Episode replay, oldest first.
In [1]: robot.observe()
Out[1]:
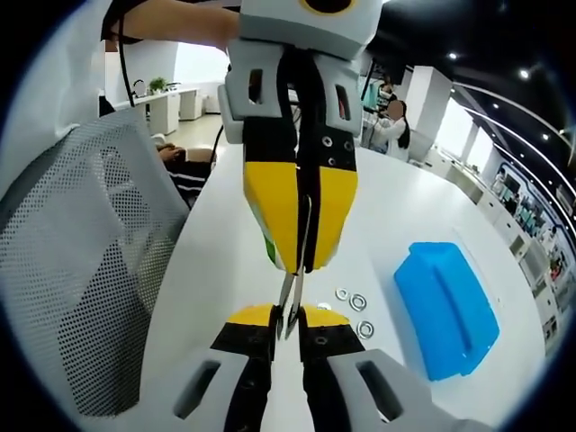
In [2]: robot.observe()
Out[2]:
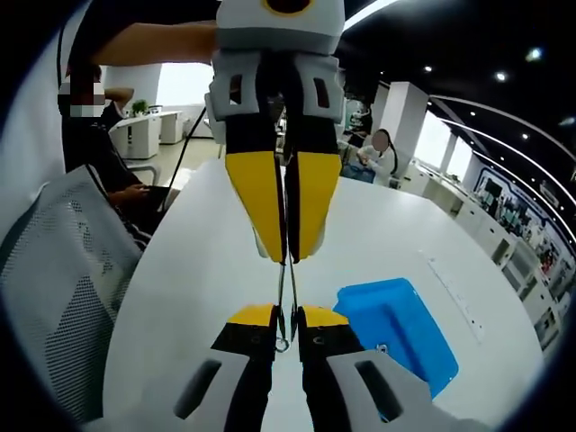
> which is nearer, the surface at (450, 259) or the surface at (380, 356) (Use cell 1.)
the surface at (380, 356)
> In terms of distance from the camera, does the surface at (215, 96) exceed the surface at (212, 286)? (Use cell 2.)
no
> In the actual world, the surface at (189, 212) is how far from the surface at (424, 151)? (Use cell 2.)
213.9 inches
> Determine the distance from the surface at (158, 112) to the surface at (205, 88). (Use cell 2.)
46.4 inches
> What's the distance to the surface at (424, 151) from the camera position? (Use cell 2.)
150.3 inches
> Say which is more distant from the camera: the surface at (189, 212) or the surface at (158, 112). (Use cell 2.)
the surface at (158, 112)
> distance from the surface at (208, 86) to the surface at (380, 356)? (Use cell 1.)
190.3 inches
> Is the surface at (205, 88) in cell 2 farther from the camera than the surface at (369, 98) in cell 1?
yes
